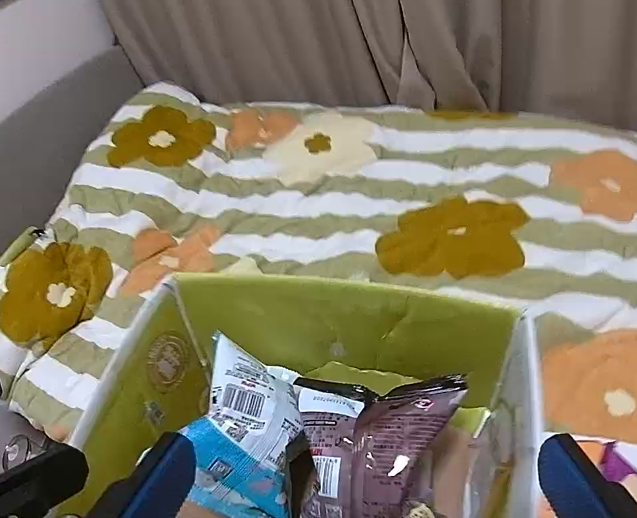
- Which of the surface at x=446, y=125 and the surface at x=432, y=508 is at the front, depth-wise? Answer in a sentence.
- That's the surface at x=432, y=508.
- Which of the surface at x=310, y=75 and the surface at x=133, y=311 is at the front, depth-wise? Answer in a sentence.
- That's the surface at x=133, y=311.
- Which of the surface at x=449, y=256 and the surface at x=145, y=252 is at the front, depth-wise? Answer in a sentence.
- That's the surface at x=449, y=256.
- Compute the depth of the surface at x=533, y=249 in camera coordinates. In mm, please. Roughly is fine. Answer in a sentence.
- I'd say 590mm.
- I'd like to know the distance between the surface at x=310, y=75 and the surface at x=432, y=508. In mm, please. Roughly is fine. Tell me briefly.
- 1159mm or so.
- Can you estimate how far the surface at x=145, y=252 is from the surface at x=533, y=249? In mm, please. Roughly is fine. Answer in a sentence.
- That's roughly 698mm.
